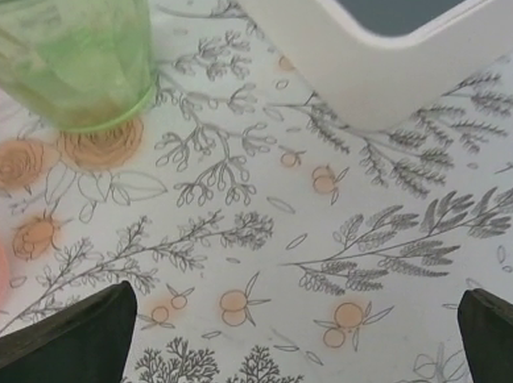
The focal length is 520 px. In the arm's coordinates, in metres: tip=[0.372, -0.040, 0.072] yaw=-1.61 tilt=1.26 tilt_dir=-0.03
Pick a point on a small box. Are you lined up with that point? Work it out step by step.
Small box: at (385, 11)
Spot straight below the gripper: (300, 341)
Error right in the image ≈ 0.032 m
Error up in the image ≈ 0.112 m
Image right, in the arm's axes = (cos(yaw), sin(yaw)) = (cos(-1.61), sin(-1.61)) = (-0.039, -0.999)
Image up, in the arm's axes = (-sin(yaw), cos(yaw)) = (0.999, -0.039)
Move = error right · image right + error up · image up = 0.032 · (-0.039, -0.999) + 0.112 · (0.999, -0.039) = (0.111, -0.036) m
Goal = tip + move = (0.372, -0.040) + (0.111, -0.036) = (0.483, -0.076) m
Length of the move = √(0.111² + (-0.036)²) = 0.117 m
Lined up (within 0.02 m)? 0.117 ≥ 0.02, so no
